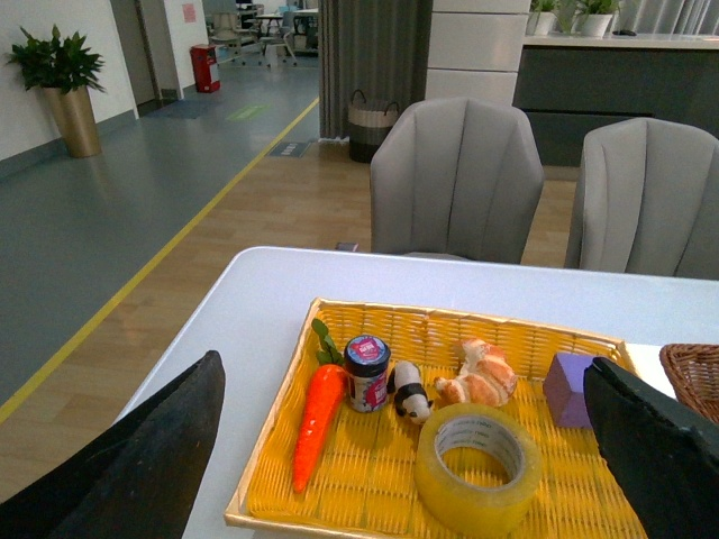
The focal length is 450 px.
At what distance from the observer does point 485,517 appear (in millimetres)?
372

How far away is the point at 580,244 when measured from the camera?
3.291 ft

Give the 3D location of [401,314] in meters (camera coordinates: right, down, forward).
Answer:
(0.054, 0.050, 0.572)

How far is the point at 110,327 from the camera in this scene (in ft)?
6.021

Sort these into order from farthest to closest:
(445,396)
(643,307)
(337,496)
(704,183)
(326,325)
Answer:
(704,183) > (643,307) > (326,325) > (445,396) > (337,496)

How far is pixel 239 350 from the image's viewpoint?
627 mm

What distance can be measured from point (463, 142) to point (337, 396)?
77.8 centimetres

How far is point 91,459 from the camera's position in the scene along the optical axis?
0.219 ft

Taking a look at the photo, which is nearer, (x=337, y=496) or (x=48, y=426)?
(x=337, y=496)

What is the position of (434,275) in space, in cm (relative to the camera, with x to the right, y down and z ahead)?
(13.3, -0.1, 79.7)

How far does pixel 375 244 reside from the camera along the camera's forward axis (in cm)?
117.7

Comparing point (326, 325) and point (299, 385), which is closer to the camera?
point (299, 385)

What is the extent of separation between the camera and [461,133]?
1052mm

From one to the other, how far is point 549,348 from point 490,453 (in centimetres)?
16.7

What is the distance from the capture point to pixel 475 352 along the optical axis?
535 millimetres

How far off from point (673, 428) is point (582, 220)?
3.341ft

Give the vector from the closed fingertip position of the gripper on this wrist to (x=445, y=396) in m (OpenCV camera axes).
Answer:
(0.087, 0.113, 0.396)

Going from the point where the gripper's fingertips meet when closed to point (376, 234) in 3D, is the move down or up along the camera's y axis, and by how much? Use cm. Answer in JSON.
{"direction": "up", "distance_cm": 12.9}

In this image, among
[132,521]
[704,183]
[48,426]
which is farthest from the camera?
[48,426]

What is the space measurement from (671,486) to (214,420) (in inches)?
3.37

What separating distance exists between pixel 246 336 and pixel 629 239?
34.68 inches

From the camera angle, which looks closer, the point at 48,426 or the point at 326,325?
the point at 326,325

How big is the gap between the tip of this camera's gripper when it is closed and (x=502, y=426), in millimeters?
384

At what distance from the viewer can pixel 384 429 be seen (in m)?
0.494

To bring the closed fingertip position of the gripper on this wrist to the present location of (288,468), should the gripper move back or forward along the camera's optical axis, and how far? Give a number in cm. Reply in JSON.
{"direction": "forward", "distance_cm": 33.2}

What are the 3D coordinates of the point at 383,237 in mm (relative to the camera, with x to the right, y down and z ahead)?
(64, -99, 1160)

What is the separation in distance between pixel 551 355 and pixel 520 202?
0.548 metres
